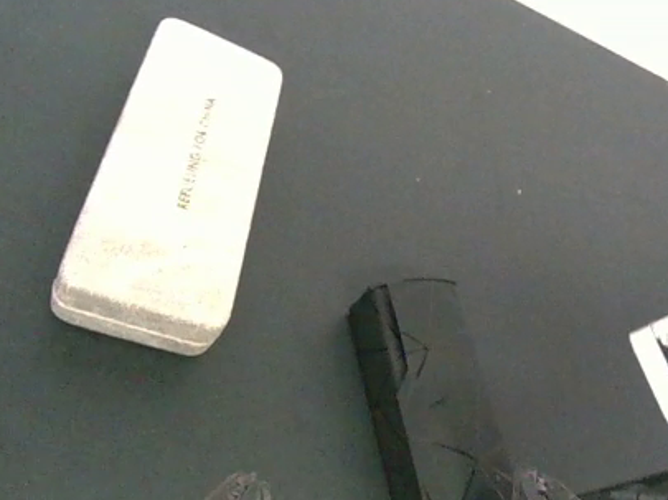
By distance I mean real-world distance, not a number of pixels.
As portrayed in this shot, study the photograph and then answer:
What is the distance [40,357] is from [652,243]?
43.0 centimetres

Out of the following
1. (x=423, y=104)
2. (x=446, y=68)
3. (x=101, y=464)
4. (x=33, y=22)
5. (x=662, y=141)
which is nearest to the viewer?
(x=101, y=464)

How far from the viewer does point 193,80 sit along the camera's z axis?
31.6 cm

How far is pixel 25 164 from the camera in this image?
11.80 inches

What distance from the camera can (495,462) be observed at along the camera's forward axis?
11.40 inches

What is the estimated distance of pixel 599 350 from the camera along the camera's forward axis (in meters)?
0.399

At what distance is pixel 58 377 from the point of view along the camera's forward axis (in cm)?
25.9

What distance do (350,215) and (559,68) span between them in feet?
0.986

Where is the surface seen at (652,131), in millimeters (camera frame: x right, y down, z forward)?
(293, -110, 578)

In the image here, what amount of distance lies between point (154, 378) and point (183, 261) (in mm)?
51

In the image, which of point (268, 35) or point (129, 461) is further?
point (268, 35)

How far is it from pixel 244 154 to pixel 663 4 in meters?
0.475

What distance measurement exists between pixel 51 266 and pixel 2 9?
145mm

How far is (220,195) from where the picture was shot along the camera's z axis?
29.1 cm

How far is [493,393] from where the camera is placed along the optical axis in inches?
13.57

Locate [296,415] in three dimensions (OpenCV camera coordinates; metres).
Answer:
(-0.017, 0.074, 0.291)

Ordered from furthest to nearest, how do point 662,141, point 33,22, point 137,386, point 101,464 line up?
point 662,141 > point 33,22 > point 137,386 > point 101,464

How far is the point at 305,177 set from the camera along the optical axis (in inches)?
14.40

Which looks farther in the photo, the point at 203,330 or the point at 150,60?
the point at 150,60

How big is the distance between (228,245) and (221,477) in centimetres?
9.6

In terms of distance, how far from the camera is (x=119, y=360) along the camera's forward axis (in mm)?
272

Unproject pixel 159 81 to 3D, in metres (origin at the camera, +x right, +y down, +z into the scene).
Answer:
(-0.079, -0.076, 0.308)

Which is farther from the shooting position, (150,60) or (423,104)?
(423,104)
